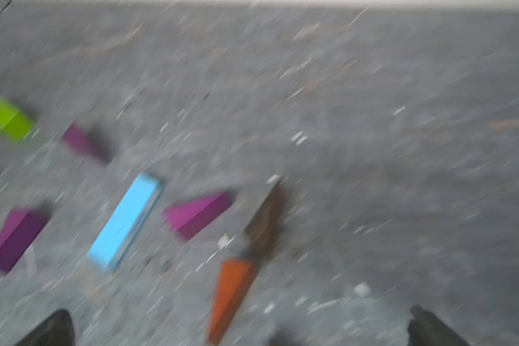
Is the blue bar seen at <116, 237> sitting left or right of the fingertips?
left
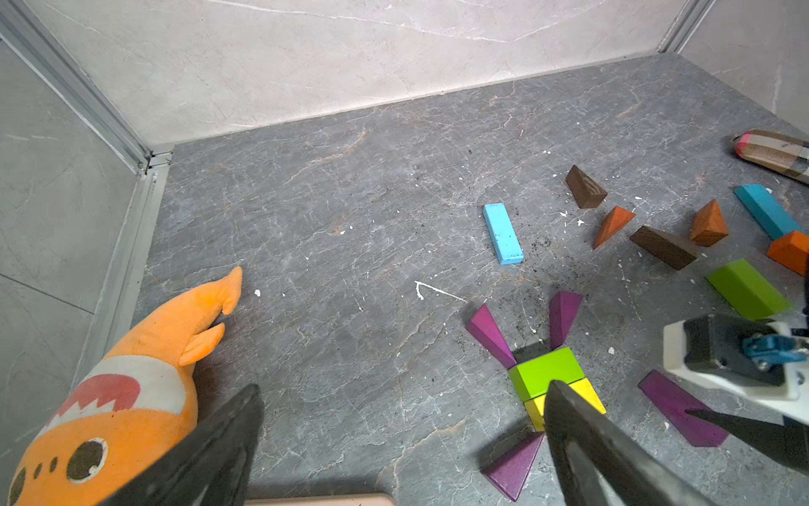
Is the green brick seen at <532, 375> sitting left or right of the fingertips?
right
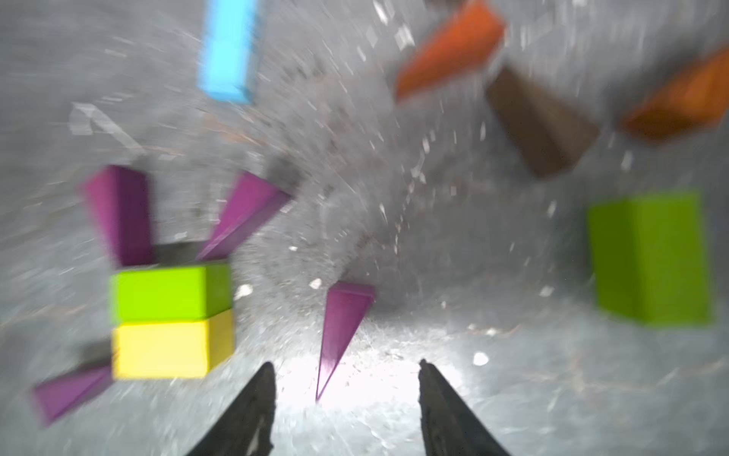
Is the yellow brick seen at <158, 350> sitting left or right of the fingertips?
left
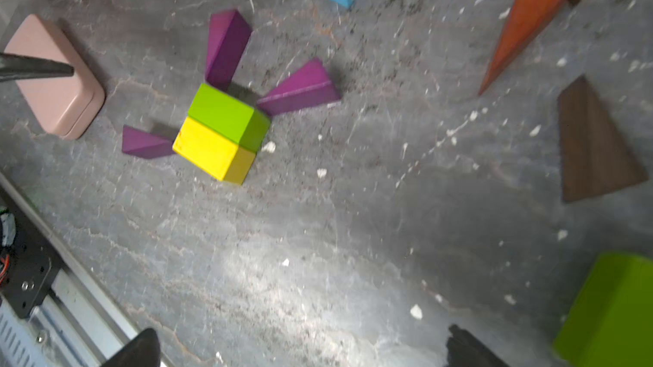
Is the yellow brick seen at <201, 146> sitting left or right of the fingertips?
left
